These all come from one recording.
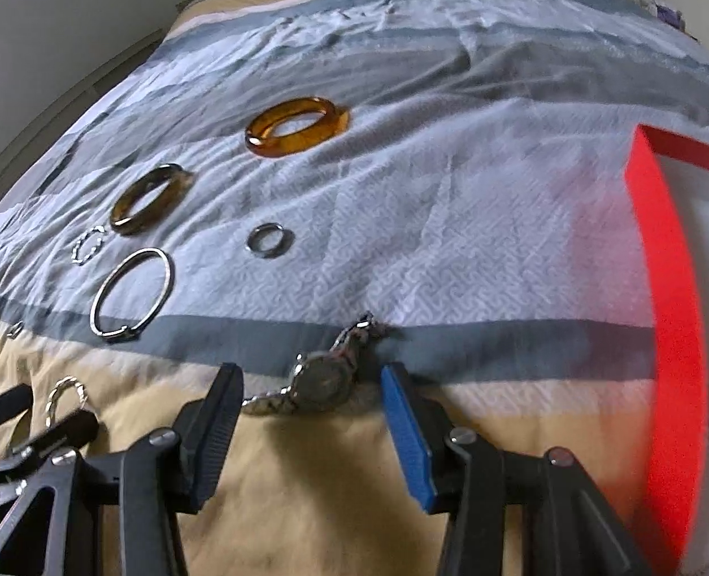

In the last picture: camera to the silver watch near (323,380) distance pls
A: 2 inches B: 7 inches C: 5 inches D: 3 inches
C
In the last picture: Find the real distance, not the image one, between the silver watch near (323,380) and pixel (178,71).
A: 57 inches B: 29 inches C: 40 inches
B
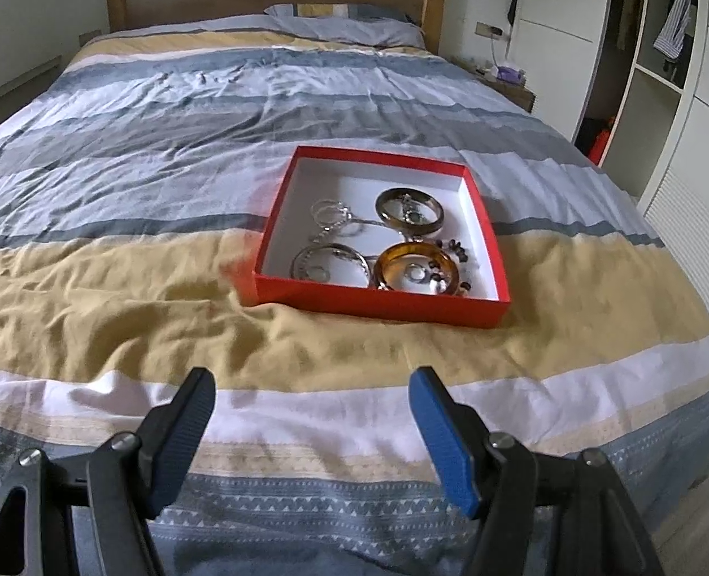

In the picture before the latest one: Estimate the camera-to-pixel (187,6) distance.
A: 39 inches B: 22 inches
A
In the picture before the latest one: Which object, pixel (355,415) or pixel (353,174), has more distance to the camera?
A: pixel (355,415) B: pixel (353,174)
B
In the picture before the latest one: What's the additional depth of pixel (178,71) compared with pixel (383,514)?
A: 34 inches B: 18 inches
B
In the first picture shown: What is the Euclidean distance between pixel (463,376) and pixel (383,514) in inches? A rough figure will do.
2 inches
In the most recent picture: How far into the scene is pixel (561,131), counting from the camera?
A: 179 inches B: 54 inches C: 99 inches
B
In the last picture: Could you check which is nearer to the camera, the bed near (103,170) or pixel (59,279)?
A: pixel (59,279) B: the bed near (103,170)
A
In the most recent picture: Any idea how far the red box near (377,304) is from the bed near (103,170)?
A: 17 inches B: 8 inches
A
